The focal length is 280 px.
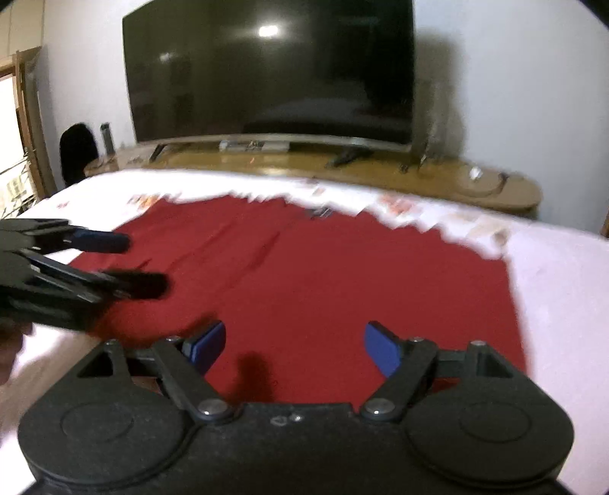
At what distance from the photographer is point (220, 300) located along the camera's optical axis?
0.22m

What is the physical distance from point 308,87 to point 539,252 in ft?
2.45

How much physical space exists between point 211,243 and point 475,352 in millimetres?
262

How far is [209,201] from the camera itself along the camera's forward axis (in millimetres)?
374

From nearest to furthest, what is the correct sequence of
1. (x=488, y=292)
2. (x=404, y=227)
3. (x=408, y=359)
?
(x=408, y=359), (x=488, y=292), (x=404, y=227)

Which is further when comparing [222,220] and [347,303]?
[222,220]

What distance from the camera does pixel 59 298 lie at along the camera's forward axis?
10.2cm

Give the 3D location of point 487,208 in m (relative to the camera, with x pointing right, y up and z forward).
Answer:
(0.462, 0.123, 0.572)

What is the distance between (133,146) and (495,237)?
5.870 feet

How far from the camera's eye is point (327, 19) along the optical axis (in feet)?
1.93

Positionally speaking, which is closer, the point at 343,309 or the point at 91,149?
the point at 343,309

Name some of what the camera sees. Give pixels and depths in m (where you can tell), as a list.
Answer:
- wooden TV bench (305, 167): 0.783 m
- dark chair (76, 152): 1.611 m
- sheet (563, 297)
- large dark television (270, 72): 0.748 m

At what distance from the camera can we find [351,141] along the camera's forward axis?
79.1 cm

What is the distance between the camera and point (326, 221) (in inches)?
12.32

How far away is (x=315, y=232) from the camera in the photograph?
29.7 centimetres

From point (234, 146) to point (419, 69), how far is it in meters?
0.73

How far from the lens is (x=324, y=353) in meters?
0.17

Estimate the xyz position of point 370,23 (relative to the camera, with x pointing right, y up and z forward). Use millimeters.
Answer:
(200, 639, 556)
